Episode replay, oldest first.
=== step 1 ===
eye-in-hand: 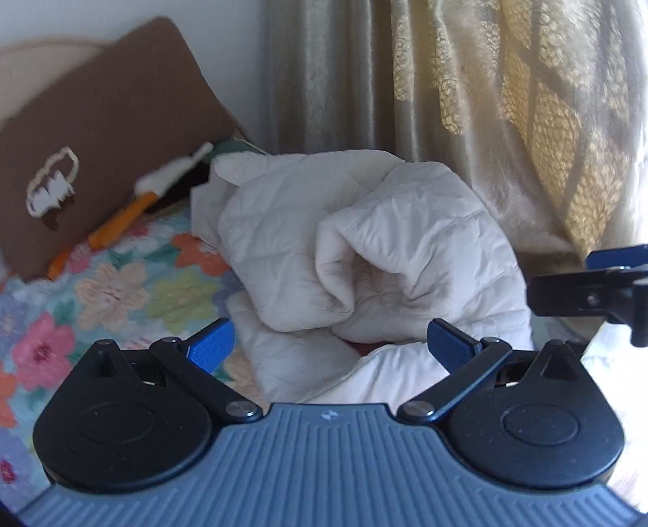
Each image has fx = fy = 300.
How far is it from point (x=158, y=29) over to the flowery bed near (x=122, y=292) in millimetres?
587
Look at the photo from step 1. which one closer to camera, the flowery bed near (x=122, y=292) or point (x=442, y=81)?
flowery bed near (x=122, y=292)
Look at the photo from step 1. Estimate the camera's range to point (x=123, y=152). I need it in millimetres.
508
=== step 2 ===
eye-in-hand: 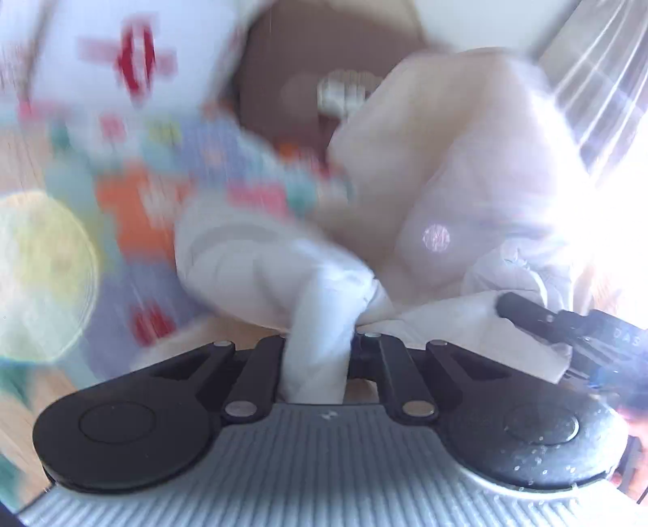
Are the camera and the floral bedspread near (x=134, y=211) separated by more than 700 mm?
No
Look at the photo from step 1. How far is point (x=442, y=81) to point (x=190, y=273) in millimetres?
613
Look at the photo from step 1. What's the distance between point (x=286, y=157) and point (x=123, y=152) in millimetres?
357
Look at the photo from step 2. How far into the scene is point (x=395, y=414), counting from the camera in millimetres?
60
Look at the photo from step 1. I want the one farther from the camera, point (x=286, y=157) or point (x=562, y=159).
point (x=286, y=157)
